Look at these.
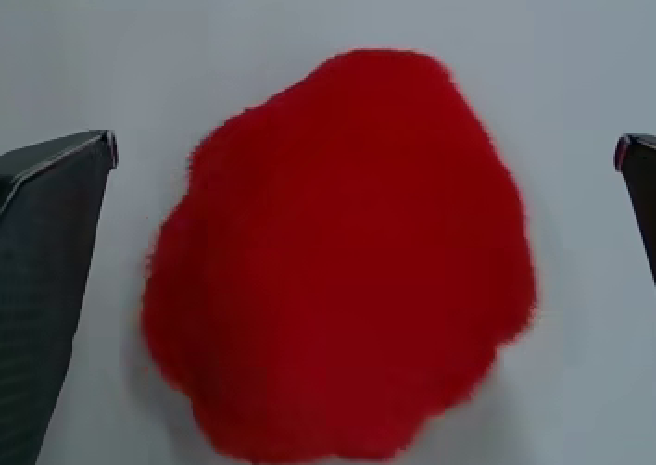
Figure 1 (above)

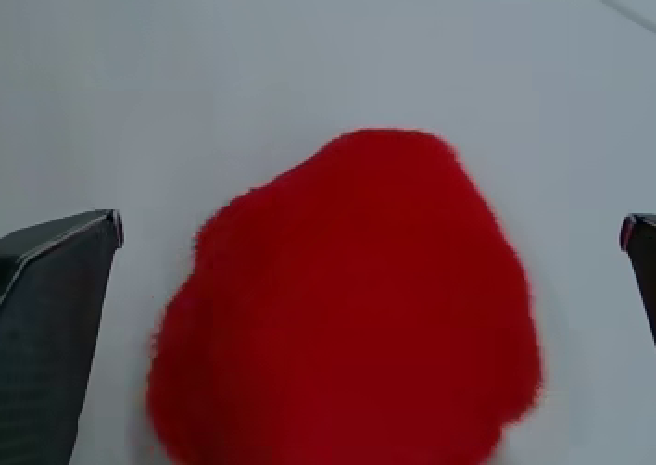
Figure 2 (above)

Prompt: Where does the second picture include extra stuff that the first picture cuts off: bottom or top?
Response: top

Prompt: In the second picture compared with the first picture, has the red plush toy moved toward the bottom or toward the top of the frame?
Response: toward the bottom

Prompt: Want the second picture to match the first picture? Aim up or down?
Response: down

